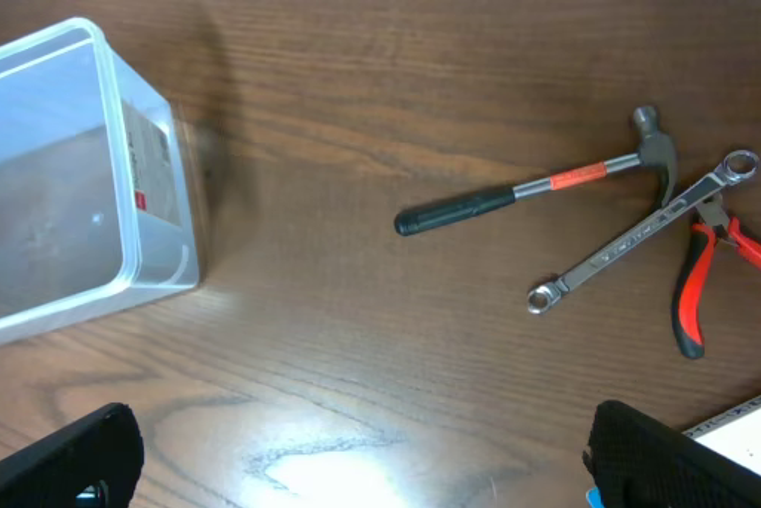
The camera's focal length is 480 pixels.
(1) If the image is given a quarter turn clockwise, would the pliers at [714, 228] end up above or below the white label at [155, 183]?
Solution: Below
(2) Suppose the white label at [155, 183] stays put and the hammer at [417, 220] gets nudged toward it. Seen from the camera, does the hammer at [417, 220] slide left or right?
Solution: Left
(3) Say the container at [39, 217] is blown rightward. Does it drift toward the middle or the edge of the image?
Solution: The middle
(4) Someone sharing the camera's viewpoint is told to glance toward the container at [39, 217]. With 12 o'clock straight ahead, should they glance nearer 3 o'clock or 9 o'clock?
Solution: 9 o'clock
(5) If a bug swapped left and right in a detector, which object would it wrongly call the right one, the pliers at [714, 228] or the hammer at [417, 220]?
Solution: The hammer
